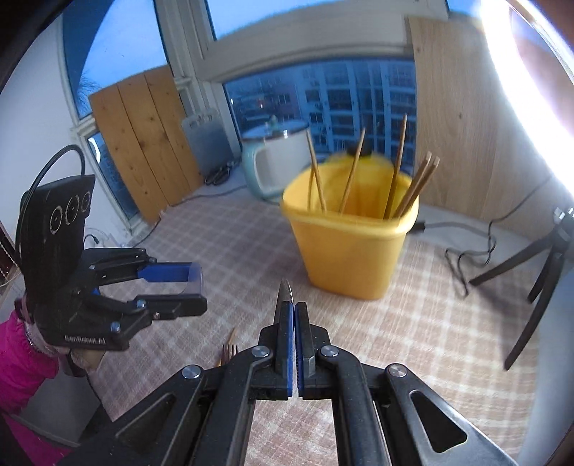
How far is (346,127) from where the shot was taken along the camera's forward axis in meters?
0.518

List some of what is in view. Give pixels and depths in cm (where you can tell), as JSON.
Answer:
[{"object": "yellow bucket", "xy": [350, 251], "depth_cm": 21.9}, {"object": "cable", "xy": [470, 256]}, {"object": "fork", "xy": [229, 350], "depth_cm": 26.8}, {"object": "tripod", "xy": [538, 283]}]

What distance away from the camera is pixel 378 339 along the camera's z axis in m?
0.242

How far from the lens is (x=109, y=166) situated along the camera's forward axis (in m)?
0.433

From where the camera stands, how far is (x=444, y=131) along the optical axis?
298 mm

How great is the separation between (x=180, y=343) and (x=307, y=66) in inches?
26.63

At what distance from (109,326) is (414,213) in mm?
259

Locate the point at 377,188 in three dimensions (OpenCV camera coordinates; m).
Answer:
(0.115, -0.079, 0.263)

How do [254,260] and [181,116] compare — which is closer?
[254,260]

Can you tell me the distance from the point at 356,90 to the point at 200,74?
0.501m

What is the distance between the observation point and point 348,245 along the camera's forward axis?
21.2 cm

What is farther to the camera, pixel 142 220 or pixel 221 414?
pixel 142 220

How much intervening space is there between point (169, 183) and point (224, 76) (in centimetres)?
38.4

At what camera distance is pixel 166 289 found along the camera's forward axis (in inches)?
14.58

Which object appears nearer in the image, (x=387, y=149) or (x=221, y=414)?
(x=221, y=414)

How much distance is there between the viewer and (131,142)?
438 millimetres

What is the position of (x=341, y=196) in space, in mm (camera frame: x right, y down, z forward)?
(73, -74, 296)

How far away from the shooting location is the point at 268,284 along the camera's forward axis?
338 mm
